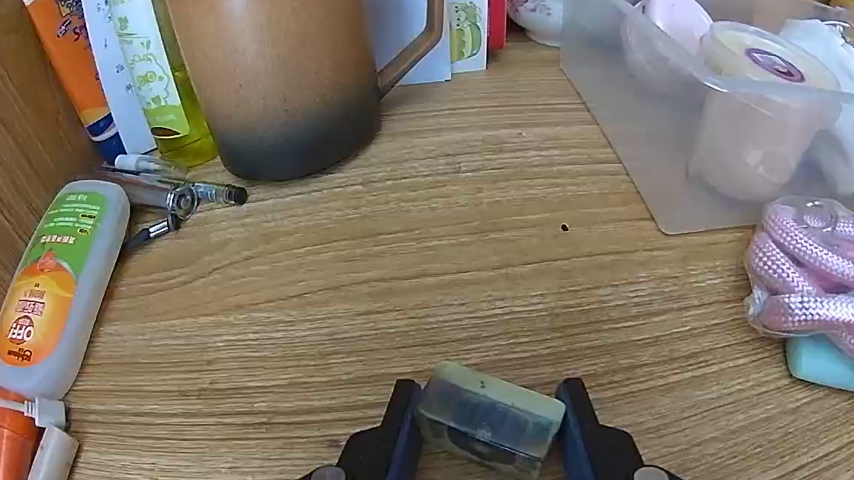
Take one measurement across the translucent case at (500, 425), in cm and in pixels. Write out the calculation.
True size ≈ 3.3 cm
Edges: (421, 396), (552, 444)
Size in the image = sqrt((552 - 421)^2 + (444 - 396)^2) = 140 px
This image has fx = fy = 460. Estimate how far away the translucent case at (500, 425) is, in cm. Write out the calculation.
Distance = focal length * true size / size in the image = 460 * 3.3 / 140 = 10.8 cm
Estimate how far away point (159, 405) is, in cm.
12.2
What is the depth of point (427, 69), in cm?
24.2
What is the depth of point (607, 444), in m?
0.087
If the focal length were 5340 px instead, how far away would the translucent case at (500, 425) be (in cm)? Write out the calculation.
Distance = focal length * true size / size in the image = 5340 * 3.3 / 140 = 125.9 cm
